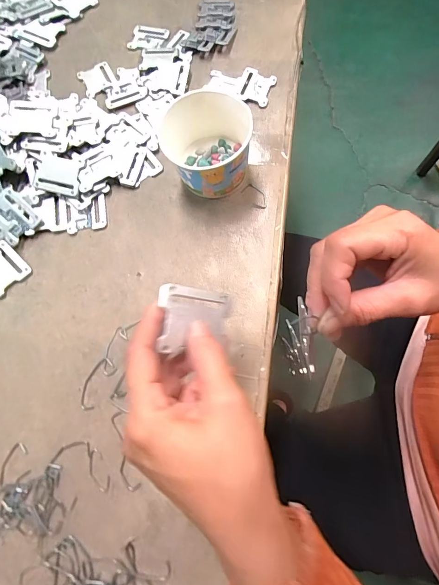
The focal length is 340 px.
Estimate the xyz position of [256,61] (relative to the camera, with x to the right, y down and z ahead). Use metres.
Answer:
(0.049, -0.310, 0.415)

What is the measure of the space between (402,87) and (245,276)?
146.3 centimetres

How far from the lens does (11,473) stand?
346 millimetres

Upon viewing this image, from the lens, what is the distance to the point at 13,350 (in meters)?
0.37

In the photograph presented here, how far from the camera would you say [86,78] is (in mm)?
440

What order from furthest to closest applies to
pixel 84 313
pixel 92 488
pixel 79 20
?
pixel 79 20
pixel 84 313
pixel 92 488

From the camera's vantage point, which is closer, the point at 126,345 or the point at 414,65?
the point at 126,345

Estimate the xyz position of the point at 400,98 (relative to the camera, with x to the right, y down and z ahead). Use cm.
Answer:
(75.7, -81.7, 126.8)

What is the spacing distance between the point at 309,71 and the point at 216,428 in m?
1.61

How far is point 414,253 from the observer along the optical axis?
0.18m

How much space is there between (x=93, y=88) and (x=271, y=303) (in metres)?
0.37

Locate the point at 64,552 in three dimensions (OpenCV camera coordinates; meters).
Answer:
(-0.127, 0.214, 0.326)

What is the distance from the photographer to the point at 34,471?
1.124 ft

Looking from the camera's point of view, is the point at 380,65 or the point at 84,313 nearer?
the point at 84,313

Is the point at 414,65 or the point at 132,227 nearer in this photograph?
the point at 132,227

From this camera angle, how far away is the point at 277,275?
0.36m

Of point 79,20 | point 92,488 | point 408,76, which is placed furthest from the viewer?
point 408,76

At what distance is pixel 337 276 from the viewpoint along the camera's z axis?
0.590 ft

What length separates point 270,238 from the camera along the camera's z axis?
36.6 centimetres

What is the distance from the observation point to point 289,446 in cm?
64.7

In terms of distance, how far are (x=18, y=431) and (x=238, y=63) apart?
0.49 metres

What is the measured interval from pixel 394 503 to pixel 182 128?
2.082ft

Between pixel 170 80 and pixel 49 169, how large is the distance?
187mm
